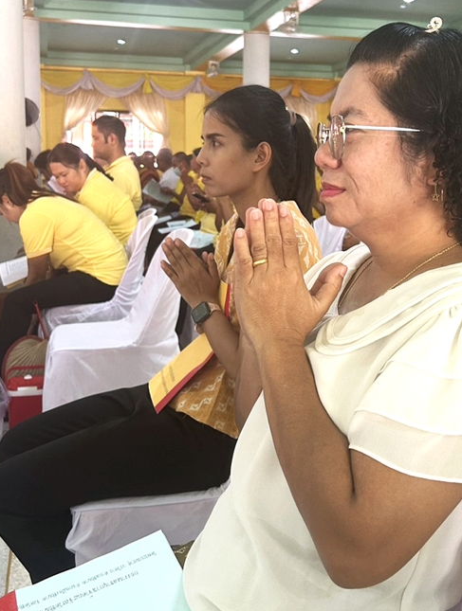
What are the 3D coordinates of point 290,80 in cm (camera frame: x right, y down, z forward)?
(124, -467, 1451)

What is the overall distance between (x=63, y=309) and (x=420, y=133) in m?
2.74

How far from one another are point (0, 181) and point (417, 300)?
2876mm

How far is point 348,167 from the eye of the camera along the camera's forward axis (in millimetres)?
888

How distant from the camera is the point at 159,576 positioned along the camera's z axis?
0.96 meters

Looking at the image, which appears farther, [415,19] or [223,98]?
[415,19]

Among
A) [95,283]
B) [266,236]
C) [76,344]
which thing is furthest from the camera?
[95,283]

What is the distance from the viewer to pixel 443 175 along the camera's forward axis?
2.80 ft

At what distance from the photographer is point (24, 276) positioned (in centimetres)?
303

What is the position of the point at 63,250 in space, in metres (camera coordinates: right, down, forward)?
(-0.81, -0.27, 3.49)

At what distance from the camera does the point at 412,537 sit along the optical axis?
0.71 m

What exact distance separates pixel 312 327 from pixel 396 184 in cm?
21

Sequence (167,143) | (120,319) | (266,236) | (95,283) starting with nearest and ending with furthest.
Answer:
(266,236) → (120,319) → (95,283) → (167,143)

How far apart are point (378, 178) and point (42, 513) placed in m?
1.01

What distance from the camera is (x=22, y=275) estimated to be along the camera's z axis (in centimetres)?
301

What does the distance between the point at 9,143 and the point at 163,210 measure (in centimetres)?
314

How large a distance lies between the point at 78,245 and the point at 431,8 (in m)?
7.35

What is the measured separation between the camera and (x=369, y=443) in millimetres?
710

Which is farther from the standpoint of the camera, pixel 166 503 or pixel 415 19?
pixel 415 19

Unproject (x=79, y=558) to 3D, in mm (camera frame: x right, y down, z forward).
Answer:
(-307, 512, 1528)

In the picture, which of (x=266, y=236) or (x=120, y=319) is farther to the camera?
(x=120, y=319)

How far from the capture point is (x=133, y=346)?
2419 mm

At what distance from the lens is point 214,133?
171 centimetres
